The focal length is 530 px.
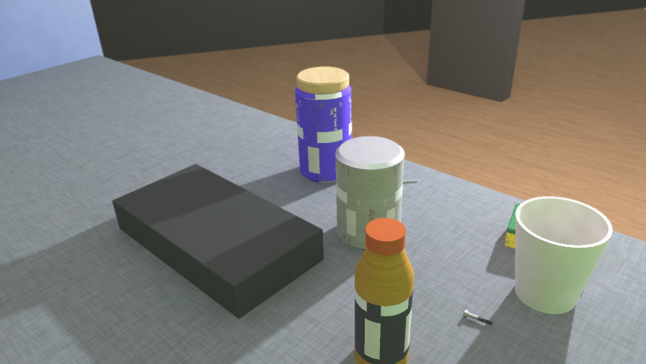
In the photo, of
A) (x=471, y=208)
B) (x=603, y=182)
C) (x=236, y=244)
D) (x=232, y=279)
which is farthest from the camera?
(x=603, y=182)

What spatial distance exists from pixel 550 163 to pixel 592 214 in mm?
1679

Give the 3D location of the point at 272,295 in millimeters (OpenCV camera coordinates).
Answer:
(-51, 114, 532)

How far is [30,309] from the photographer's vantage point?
527mm

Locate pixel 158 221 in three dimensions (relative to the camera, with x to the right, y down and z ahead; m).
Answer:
(-0.181, 0.043, 0.581)

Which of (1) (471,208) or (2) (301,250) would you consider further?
(1) (471,208)

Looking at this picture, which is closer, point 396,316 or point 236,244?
point 396,316

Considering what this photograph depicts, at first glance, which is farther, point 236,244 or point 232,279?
point 236,244

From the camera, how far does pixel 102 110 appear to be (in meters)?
0.980

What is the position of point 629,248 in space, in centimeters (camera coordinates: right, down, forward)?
(33.8, 7.4, 58.0)

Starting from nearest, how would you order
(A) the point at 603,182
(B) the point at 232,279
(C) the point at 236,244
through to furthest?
(B) the point at 232,279 → (C) the point at 236,244 → (A) the point at 603,182

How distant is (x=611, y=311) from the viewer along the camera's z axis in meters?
0.499

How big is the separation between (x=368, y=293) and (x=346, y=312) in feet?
0.384

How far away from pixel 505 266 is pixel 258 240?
26.4 centimetres

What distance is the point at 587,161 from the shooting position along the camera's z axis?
205.1 cm

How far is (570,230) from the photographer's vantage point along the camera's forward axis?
1.688 ft

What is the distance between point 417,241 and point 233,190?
0.738ft

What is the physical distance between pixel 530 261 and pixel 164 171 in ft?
1.701

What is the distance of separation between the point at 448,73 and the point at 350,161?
2.332 meters

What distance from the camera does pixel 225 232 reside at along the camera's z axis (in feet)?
1.834

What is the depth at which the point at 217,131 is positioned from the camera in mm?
885

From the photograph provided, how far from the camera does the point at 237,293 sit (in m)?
0.491

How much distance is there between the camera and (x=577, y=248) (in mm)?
444
